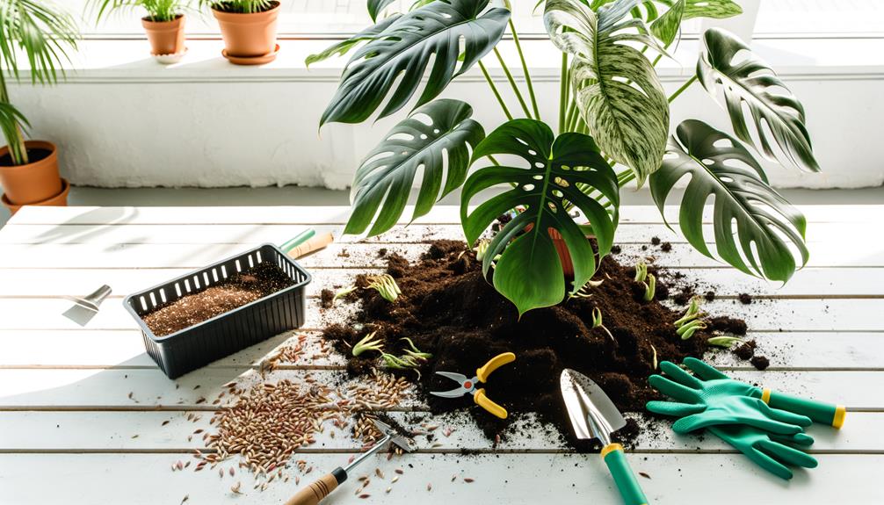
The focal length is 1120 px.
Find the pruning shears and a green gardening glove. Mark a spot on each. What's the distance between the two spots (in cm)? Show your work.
Pruning shears: at (474, 380), depth ≈ 160.3 cm
Green gardening glove: at (717, 404), depth ≈ 156.6 cm
Offset in the image plane ≈ 34.0 cm
Depth offset = 160.3 − 156.6 = 3.7 cm
Straight-line distance = √(offset in the image plane² + depth offset²) = √(34.0² + 3.7²) = 34.2 cm
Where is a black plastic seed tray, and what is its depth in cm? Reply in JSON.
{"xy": [228, 323], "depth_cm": 164.3}
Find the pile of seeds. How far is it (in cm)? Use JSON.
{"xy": [293, 416], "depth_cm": 156.9}
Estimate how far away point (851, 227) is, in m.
1.995
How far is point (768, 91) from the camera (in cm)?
164.4
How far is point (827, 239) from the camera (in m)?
1.956
